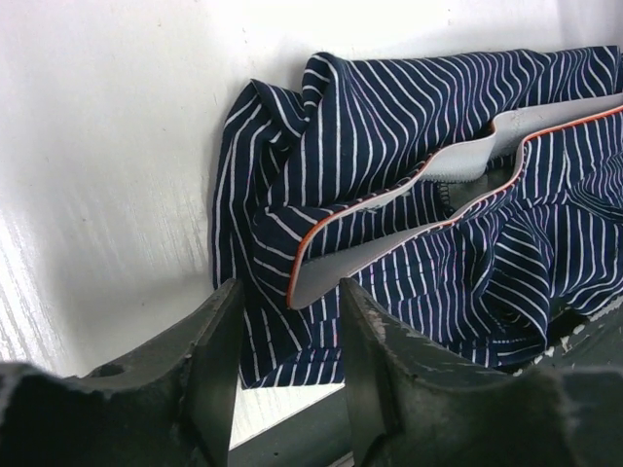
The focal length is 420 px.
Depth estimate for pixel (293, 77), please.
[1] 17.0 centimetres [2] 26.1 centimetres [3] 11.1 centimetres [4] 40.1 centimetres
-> 1
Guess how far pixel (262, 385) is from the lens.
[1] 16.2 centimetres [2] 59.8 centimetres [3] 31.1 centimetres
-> 1
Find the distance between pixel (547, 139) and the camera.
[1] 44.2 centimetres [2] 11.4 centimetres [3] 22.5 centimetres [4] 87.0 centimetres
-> 3
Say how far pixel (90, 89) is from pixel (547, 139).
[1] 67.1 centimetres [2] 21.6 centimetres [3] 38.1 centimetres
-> 2
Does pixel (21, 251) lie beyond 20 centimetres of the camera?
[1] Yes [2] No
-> 2
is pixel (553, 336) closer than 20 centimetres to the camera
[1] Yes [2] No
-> 2
